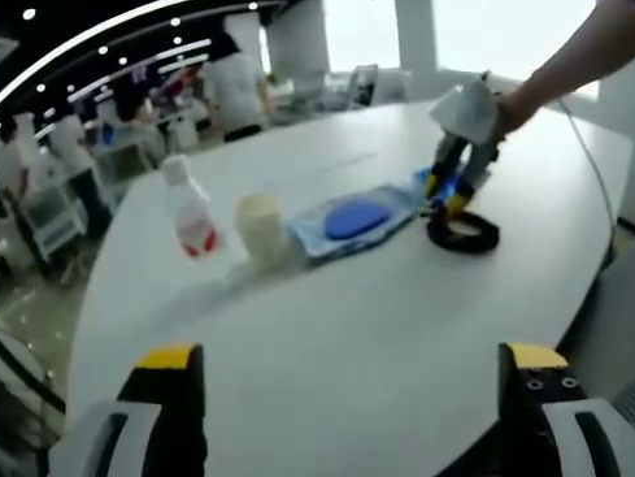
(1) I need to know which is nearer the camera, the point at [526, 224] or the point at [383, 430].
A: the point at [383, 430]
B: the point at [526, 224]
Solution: A
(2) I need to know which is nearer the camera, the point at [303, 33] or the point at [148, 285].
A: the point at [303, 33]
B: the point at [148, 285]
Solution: B
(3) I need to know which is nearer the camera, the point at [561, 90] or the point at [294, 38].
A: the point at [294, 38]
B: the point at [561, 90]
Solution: B
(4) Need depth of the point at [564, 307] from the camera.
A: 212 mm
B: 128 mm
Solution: A
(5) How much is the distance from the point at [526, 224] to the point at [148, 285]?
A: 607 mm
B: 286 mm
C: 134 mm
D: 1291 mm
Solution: A
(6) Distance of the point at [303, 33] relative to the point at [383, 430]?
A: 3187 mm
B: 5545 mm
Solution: B
